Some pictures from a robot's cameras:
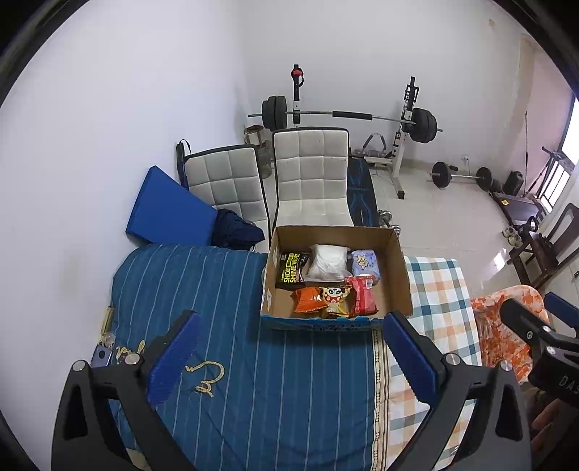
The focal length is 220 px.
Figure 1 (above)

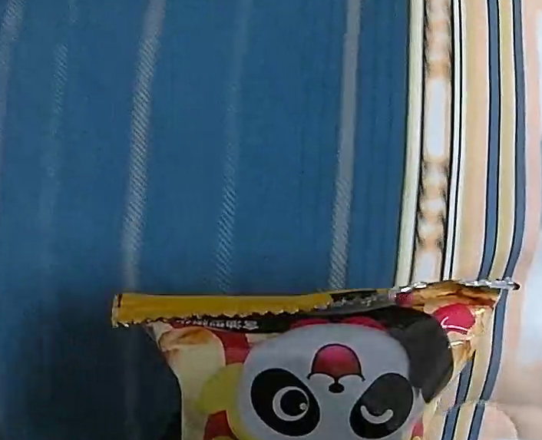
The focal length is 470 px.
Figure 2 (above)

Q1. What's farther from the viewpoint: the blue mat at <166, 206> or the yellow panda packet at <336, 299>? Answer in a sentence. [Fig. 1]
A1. Out of the blue mat at <166, 206> and the yellow panda packet at <336, 299>, the one further from the camera is the blue mat.

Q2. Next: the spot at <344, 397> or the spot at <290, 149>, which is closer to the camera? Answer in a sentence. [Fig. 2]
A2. From the camera's viewpoint, the closer of the spot at <344, 397> and the spot at <290, 149> is the spot at <344, 397>.

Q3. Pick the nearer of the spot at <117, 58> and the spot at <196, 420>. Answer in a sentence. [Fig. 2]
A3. Of the spot at <117, 58> and the spot at <196, 420>, the lower depth value goes to the spot at <196, 420>.

